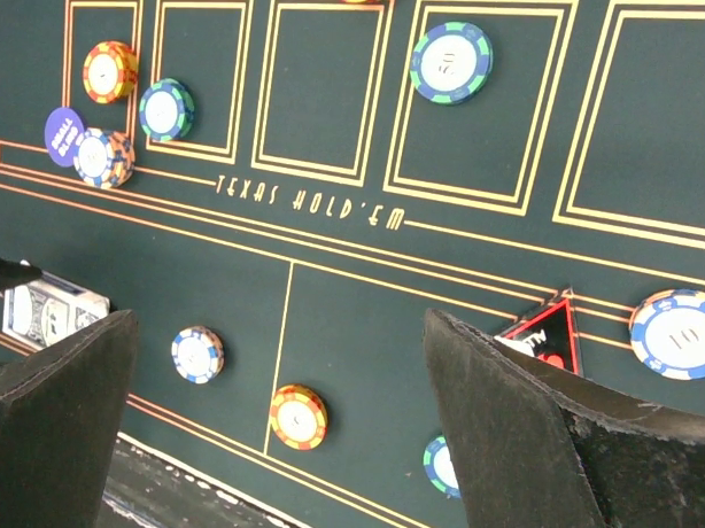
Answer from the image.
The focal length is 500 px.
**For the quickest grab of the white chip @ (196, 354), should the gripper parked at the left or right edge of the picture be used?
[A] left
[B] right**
[A]

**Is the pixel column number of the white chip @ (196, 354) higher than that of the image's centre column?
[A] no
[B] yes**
[A]

